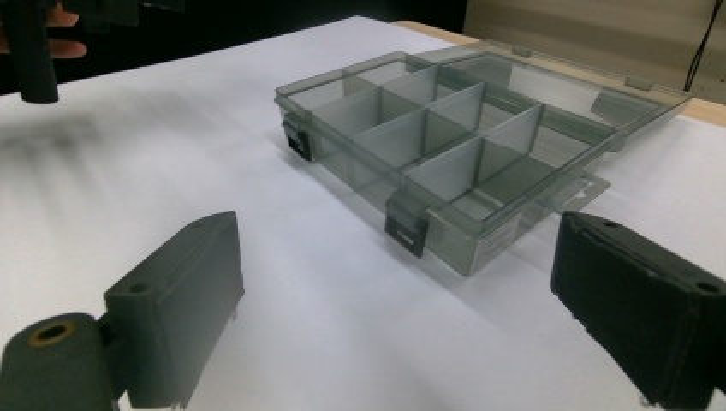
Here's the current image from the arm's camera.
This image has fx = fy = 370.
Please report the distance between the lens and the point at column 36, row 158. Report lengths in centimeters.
~29.7 cm
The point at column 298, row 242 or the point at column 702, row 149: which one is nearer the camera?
the point at column 298, row 242
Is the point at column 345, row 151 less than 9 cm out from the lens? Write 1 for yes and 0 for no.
0
